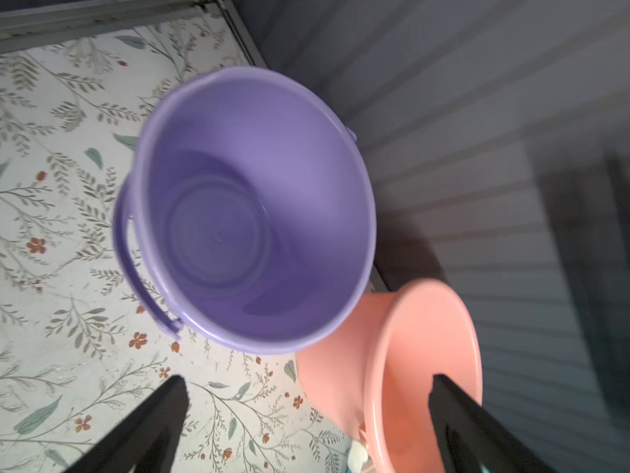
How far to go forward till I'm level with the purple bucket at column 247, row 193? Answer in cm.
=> 30.3 cm.
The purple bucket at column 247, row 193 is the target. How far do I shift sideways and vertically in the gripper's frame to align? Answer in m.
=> Left by 0.084 m, down by 0.032 m.
